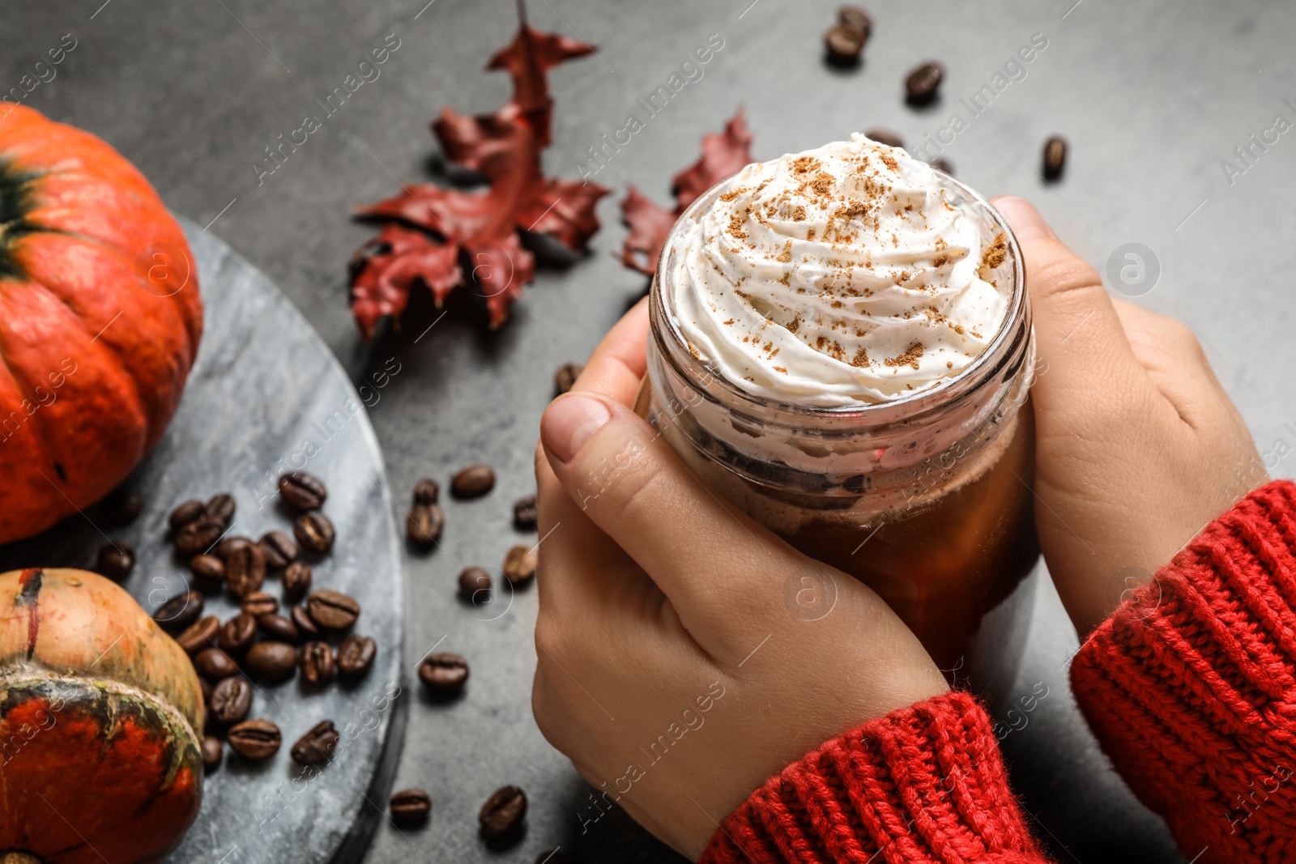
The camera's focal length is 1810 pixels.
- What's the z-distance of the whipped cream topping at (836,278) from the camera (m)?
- 0.367 meters
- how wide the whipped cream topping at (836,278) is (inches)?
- 2.6 inches
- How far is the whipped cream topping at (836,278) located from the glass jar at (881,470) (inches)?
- 1.7 inches
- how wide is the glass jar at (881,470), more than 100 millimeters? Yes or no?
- no
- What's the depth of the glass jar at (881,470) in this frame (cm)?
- 38.2 centimeters
